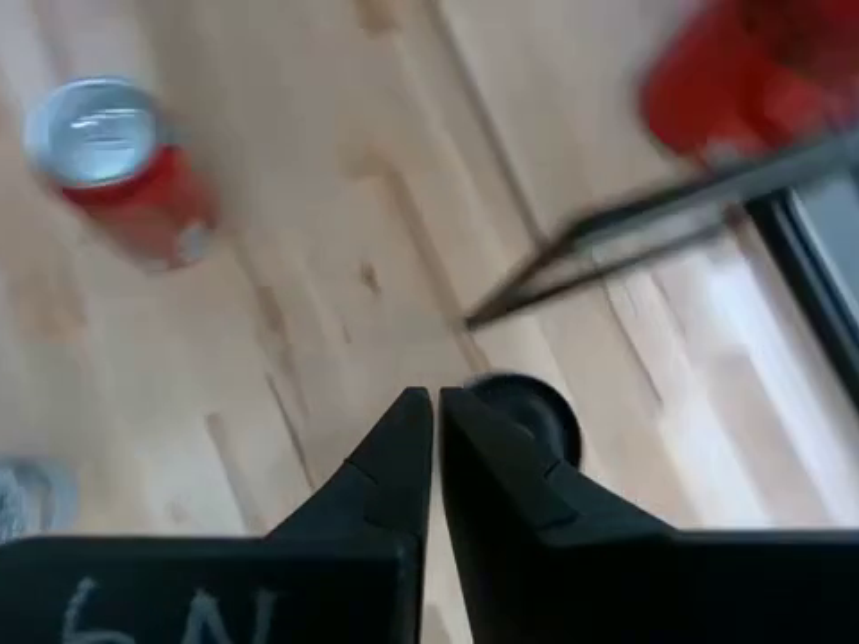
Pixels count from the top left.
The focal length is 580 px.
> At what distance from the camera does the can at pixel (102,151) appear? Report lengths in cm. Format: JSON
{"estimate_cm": 24.9}
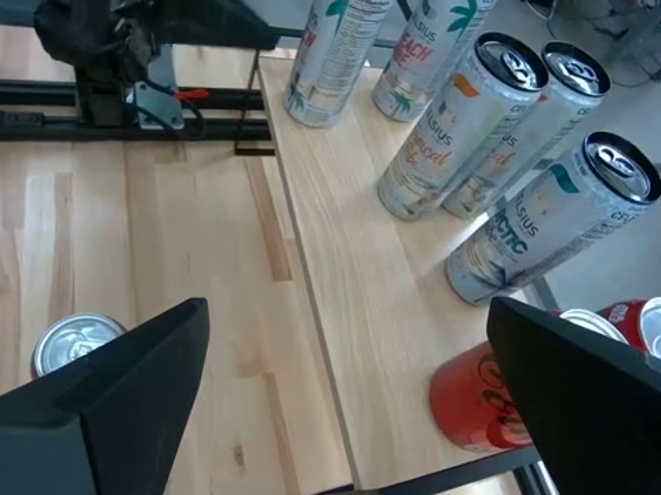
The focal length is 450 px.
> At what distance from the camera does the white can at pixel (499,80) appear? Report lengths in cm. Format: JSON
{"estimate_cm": 27.2}
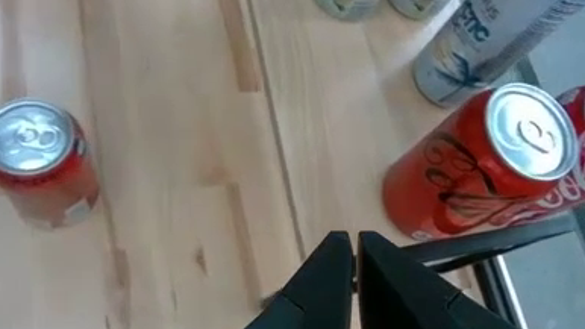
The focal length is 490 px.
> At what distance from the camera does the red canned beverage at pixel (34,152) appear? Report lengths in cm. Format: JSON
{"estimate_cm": 31.1}
